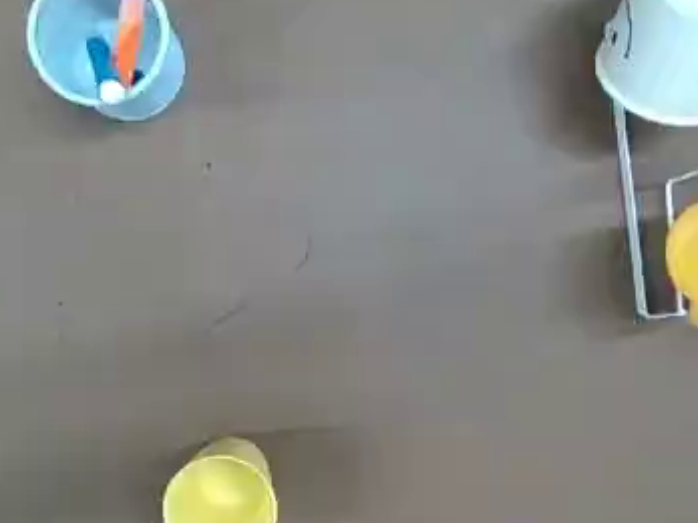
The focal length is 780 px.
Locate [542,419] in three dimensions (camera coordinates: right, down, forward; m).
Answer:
(0.147, 0.121, 0.604)

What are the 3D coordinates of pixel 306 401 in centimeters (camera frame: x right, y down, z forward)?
(-3.3, 10.7, 59.6)

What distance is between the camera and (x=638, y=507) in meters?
0.610

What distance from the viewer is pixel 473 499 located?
1.986 ft

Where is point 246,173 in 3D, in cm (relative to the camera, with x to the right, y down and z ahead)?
(-7.8, -6.6, 58.4)

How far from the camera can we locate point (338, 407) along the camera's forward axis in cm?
59.7

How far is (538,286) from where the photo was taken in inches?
23.53

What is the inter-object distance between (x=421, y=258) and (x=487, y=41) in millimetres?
169

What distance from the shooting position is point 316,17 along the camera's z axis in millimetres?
579

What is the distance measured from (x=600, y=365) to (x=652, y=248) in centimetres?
9.7

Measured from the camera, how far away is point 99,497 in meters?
0.594

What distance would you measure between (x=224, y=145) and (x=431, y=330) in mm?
210

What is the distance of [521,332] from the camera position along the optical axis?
599 mm

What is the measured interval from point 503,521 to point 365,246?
23.9 centimetres

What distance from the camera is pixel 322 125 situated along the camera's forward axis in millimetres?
584

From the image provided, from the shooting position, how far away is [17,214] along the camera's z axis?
579 mm

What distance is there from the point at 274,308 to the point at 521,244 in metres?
0.193

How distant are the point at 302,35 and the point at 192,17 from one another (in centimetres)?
8.4
